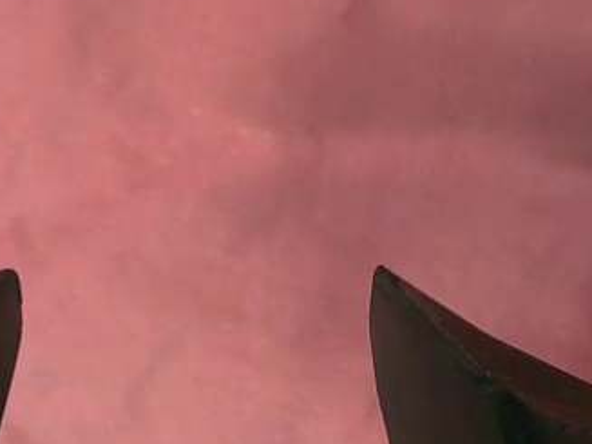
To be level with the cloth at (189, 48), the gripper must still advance 3.6 inches.
